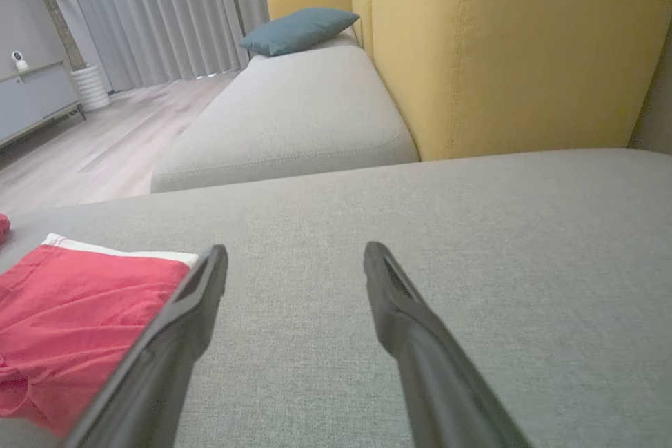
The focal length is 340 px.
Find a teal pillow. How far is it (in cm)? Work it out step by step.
Pixel: (285, 36)
Edges: (249, 50), (349, 11)
Span in pixels = √((349 − 249)² + (50 − 11)²) = 107 px
Physical span ≈ 52.3 cm
Distance = focal length × physical span ÷ span in pixels = 340 × 52.3 ÷ 107 = 166.2 cm
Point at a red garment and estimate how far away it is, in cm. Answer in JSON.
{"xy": [24, 348], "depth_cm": 22.5}
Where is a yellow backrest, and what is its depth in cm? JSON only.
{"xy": [512, 36], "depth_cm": 44.8}
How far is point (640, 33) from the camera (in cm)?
42.6
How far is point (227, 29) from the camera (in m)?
3.451
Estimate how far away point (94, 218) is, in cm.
49.8
